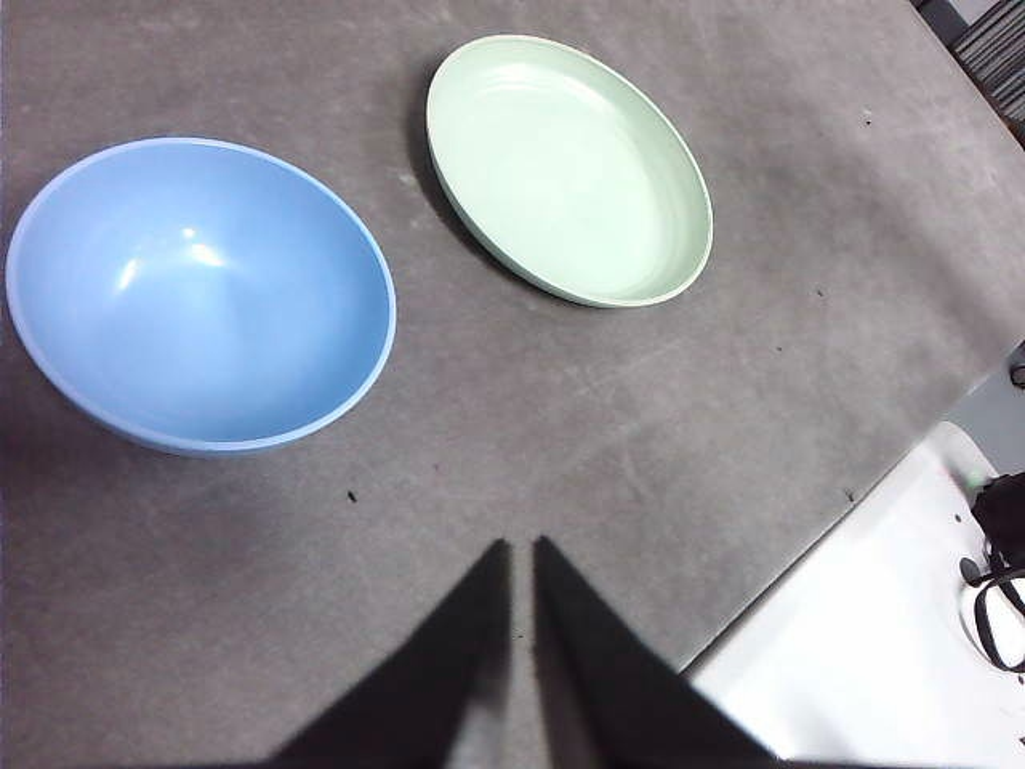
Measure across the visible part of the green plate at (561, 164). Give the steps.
Physical span: about 19.7 cm
Opposite edges: (450, 55), (683, 289)
Apparent span = sqrt((683 - 450)^2 + (289 - 55)^2) = 330 px
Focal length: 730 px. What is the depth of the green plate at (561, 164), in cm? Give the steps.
Distance = focal length * physical span / apparent span = 730 * 19.7 / 330 = 43.6 cm
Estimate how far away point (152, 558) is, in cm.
27.8
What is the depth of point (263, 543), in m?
0.298
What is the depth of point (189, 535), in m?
0.287
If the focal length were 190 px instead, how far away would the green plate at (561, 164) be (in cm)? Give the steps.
Distance = focal length * physical span / apparent span = 190 * 19.7 / 330 = 11.3 cm
